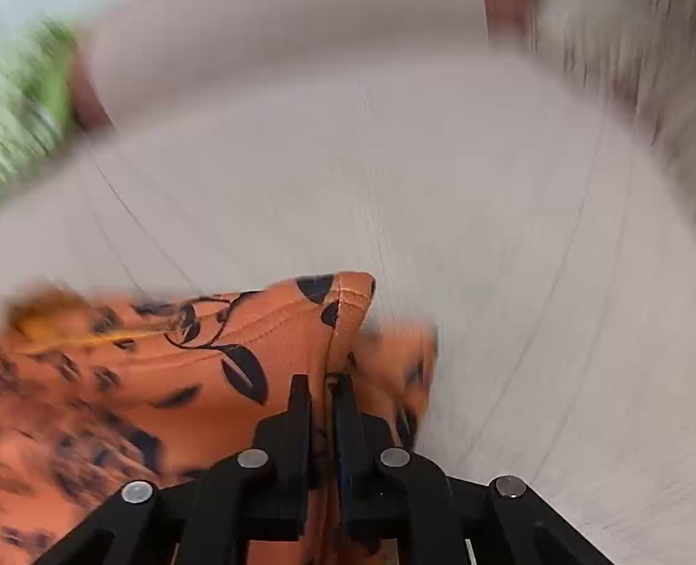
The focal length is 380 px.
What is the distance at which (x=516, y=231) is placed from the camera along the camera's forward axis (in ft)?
0.70

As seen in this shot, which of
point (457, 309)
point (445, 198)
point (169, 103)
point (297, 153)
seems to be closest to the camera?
point (457, 309)

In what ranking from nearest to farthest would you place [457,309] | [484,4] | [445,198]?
[457,309] → [445,198] → [484,4]

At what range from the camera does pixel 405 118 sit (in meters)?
0.31

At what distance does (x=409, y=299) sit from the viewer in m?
0.20

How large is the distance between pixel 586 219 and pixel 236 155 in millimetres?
294

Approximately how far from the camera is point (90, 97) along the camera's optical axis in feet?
1.52

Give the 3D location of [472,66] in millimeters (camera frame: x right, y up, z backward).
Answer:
(146, 242, -362)

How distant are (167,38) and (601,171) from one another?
0.56 meters

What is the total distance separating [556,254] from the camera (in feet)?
0.66

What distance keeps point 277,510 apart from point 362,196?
21.8 centimetres

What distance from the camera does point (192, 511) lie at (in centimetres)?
5.9

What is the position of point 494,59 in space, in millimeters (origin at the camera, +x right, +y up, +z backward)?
(181, 264, -370)

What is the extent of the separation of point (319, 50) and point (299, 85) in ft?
0.32

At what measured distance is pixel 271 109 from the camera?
0.37 m

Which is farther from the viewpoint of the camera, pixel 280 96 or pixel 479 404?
pixel 280 96

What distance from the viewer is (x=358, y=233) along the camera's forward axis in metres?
0.24

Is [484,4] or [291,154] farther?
[484,4]

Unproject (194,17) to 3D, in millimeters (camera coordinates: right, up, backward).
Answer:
(-209, 381, -408)

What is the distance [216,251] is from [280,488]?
0.673 ft

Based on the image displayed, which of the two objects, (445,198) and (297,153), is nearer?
(445,198)

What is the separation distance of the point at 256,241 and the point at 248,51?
0.36 meters

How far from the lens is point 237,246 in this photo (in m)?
0.25
